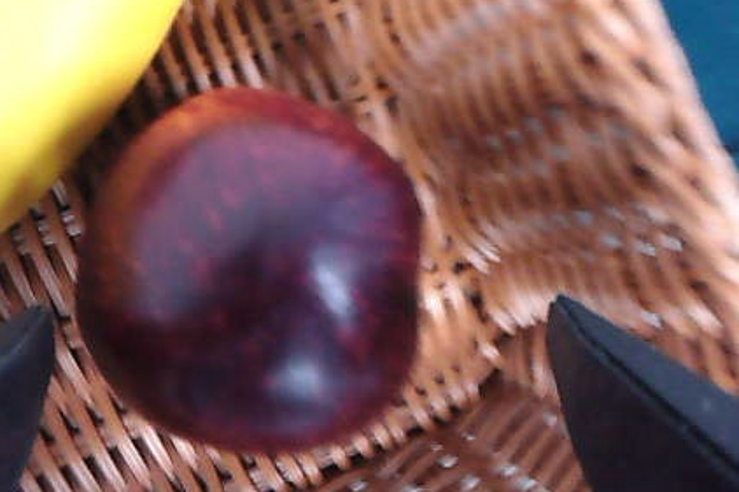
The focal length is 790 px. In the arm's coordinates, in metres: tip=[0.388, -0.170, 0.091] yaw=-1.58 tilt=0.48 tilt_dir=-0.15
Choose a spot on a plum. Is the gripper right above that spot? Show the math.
Plum: at (253, 265)
Where the gripper would land: (310, 323)
Gap right in the picture ≈ -0.008 m
Gap up in the picture ≈ 0.010 m
Picture right, in the arm's axes = (cos(yaw), sin(yaw)) = (cos(-1.58), sin(-1.58)) = (-0.009, -1.000)
Picture up, in the arm's axes = (-sin(yaw), cos(yaw)) = (1.000, -0.009)
Move = gap right × picture right + gap up × picture up = -0.008 × (-0.009, -1.000) + 0.010 × (1.000, -0.009) = (0.010, 0.008) m
Target = tip + move = (0.388, -0.170) + (0.010, 0.008) = (0.398, -0.162) m
Length of the move = √(0.010² + 0.008²) = 0.013 m
Lined up (within 0.02 m)? 0.013 < 0.02, so yes
